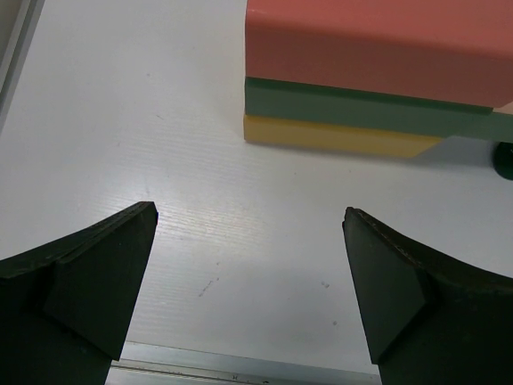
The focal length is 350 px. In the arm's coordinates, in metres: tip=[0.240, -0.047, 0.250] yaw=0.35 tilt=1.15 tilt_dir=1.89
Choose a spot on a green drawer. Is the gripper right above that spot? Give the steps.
Green drawer: pixel (271, 99)
Spot straight below the gripper: (240, 247)
Offset right in the image ≈ 0.021 m
Offset up in the image ≈ 0.110 m
Image right, in the arm's axes = (cos(yaw), sin(yaw)) = (cos(0.35), sin(0.35)) = (0.939, 0.343)
Image up, in the arm's axes = (-sin(yaw), cos(yaw)) = (-0.343, 0.939)
Move = offset right · image right + offset up · image up = 0.021 · (0.939, 0.343) + 0.110 · (-0.343, 0.939) = (-0.018, 0.110) m
Goal = tip + move = (0.240, -0.047) + (-0.018, 0.110) = (0.222, 0.063) m
Distance to move = √((-0.018)² + 0.110²) = 0.111 m
Lined up (within 0.02 m)? 0.111 ≥ 0.02, so no
